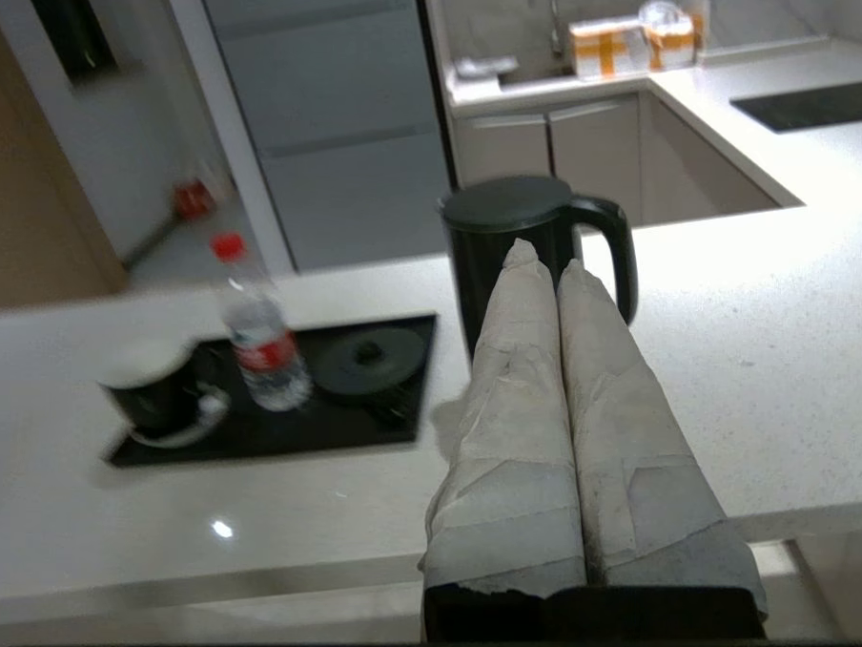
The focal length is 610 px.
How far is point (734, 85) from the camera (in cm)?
172.0
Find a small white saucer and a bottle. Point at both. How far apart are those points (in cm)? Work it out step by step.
Small white saucer: at (216, 401), depth ≈ 72.6 cm
Bottle: at (267, 358), depth ≈ 67.4 cm
Difference across the image ≈ 9.8 cm
Depth difference = 72.6 − 67.4 = 5.2 cm
Distance = √(difference across the image² + depth difference²) = √(9.8² + 5.2²) = 11.1 cm
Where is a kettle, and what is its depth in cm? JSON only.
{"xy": [501, 210], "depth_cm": 55.9}
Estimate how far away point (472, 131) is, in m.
2.04
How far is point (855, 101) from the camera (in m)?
1.43
